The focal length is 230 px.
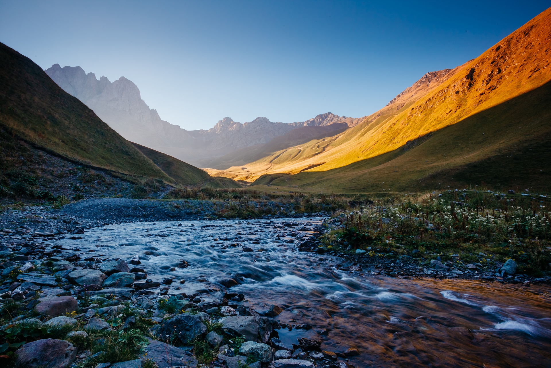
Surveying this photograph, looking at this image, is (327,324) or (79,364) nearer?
(79,364)

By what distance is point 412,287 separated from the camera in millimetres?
8398

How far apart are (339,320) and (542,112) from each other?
95.3m

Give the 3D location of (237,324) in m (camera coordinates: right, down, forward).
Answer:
(-0.81, 3.00, 4.82)

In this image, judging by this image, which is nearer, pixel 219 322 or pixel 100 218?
pixel 219 322

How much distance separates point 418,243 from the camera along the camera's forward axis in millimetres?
11430

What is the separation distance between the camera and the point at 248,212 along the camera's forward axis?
2741 cm

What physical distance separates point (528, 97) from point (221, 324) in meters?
111

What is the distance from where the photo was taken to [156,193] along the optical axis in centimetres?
3522

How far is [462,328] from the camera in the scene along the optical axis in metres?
5.94

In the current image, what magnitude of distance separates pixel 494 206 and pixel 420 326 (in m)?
20.3

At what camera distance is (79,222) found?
16.2 m

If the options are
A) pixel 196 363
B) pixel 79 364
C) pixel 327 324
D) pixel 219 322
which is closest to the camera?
pixel 79 364

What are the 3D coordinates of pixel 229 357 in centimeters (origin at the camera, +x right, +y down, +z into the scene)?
(-79, 298, 388)

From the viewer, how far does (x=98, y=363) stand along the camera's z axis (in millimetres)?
3107

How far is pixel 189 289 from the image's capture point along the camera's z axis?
280 inches

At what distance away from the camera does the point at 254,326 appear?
490cm

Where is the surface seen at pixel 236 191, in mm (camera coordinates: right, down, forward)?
(-7793, 1593, 45500)

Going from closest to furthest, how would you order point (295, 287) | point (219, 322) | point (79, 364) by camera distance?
point (79, 364), point (219, 322), point (295, 287)

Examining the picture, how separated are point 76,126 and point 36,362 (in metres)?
62.9

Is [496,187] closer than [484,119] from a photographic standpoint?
Yes

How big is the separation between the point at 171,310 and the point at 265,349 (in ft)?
8.39

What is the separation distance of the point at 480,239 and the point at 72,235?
22017 mm
